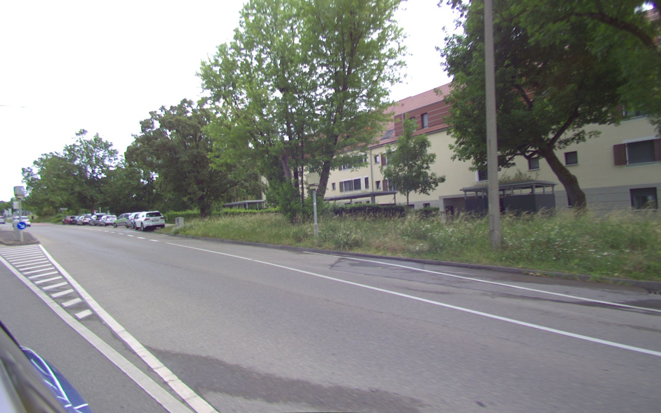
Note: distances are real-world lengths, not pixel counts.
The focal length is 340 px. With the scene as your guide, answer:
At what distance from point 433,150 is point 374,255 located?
23887mm

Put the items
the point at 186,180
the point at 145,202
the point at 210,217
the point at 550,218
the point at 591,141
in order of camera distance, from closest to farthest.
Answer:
1. the point at 550,218
2. the point at 591,141
3. the point at 186,180
4. the point at 210,217
5. the point at 145,202

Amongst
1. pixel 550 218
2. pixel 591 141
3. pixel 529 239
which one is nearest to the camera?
pixel 529 239

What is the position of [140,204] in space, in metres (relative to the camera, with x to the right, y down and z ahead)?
(-39.21, -0.19, 73.09)

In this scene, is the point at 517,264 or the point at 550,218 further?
the point at 550,218

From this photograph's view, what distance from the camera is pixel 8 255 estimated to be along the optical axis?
533 inches

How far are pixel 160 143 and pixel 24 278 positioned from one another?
18.9 m

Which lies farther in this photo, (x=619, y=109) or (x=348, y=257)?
(x=619, y=109)

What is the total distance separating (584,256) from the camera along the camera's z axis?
790cm

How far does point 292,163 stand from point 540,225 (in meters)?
11.5

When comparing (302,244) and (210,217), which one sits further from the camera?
(210,217)

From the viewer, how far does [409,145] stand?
82.5 ft

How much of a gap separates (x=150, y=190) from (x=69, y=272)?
2362 inches

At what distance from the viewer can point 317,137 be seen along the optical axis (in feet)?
59.0

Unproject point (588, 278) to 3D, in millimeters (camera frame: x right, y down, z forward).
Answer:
(5433, 1464, 7081)

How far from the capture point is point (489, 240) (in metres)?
9.47

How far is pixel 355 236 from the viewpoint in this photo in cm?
1278

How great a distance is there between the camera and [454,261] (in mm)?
9141

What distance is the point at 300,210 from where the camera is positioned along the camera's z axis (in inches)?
751

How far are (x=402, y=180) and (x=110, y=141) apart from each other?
59313 millimetres

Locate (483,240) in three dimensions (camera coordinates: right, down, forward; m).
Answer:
(4.48, 0.97, 9.75)

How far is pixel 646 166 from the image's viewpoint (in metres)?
20.8

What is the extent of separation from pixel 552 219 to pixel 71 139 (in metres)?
72.0
